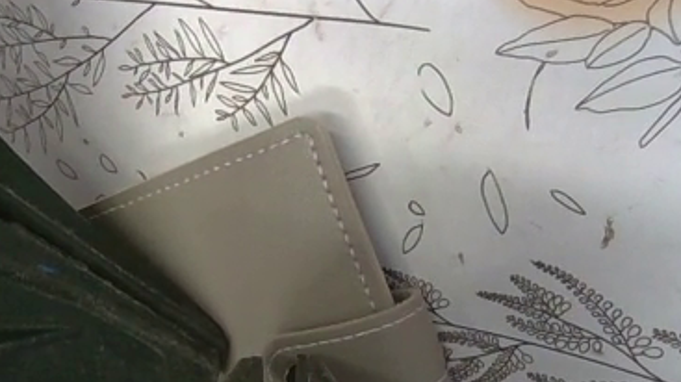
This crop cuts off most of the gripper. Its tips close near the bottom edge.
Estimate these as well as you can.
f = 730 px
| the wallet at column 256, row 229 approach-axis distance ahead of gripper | 1.1 in. |
